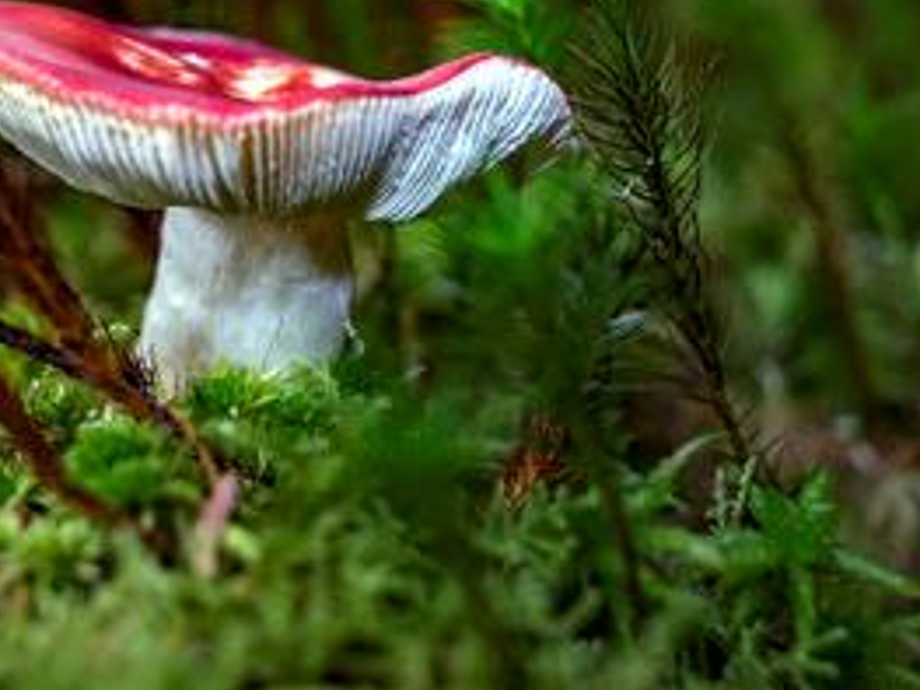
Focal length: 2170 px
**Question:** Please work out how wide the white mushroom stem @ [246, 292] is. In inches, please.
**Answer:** 0.6 inches

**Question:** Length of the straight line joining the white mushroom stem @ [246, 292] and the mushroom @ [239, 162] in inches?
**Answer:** 0.6 inches

